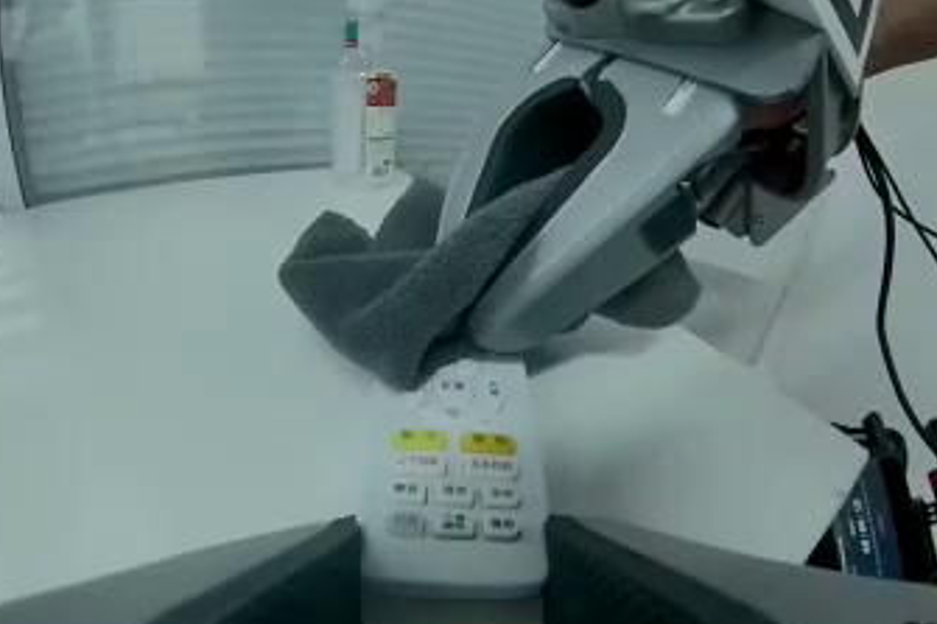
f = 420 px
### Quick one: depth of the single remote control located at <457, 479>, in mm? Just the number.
105

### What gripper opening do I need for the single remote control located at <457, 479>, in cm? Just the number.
4.3

